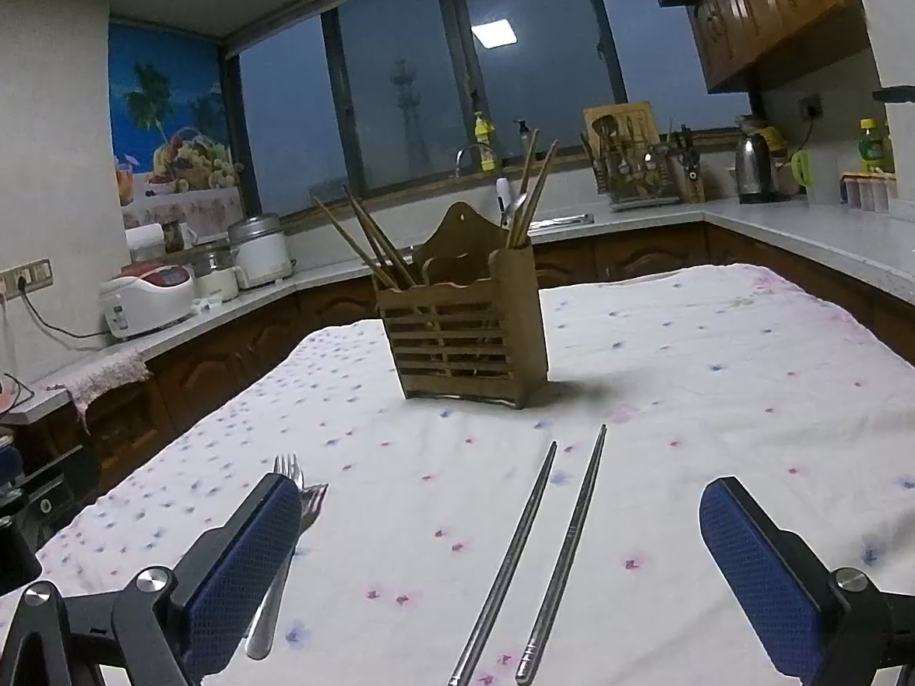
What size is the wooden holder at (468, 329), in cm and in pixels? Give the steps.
True size ~ 19.1 cm
Edge pixels: (447, 212), (471, 398)
Size in pixels = sqrt((471 - 447)**2 + (398 - 212)**2) = 188 px
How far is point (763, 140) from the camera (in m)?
1.233
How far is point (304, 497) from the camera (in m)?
0.316
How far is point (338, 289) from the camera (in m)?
1.628
